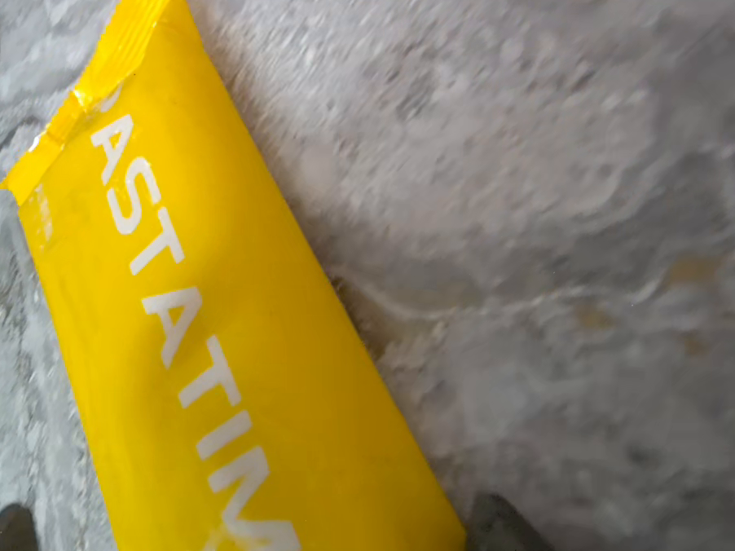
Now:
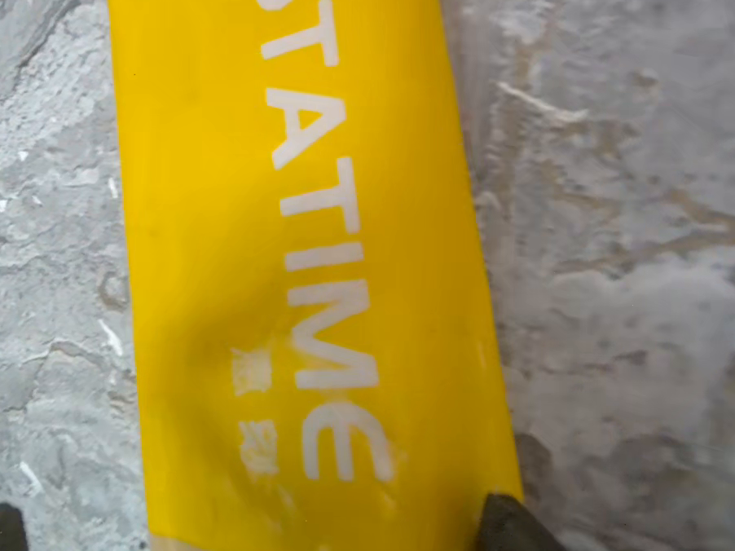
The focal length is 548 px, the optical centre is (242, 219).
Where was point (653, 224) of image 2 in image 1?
out of view
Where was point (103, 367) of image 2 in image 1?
out of view
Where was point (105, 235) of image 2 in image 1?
out of view
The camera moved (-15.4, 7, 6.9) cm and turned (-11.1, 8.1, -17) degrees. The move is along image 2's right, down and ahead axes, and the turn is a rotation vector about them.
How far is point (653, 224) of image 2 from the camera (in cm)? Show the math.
In image 1: out of view, so can't triangulate
Estimated depth ≈ 9.9 cm
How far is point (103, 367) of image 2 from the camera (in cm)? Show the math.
In image 1: out of view, so can't triangulate
Estimated depth ≈ 16.4 cm
